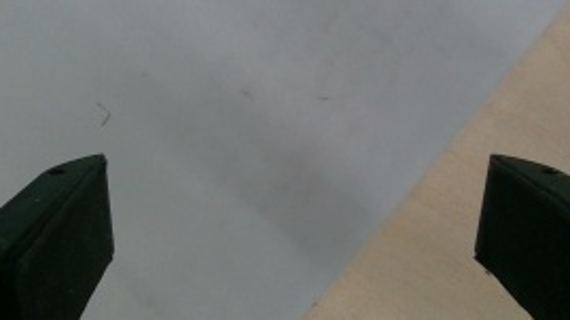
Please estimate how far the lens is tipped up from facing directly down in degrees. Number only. 5
